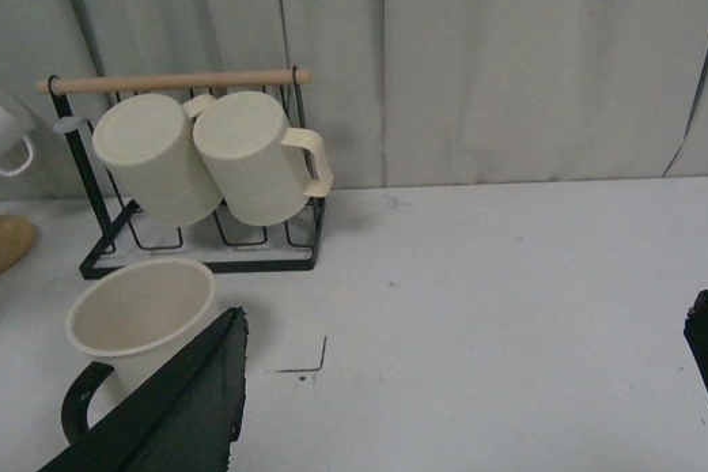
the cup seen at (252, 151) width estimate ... 8.5 cm
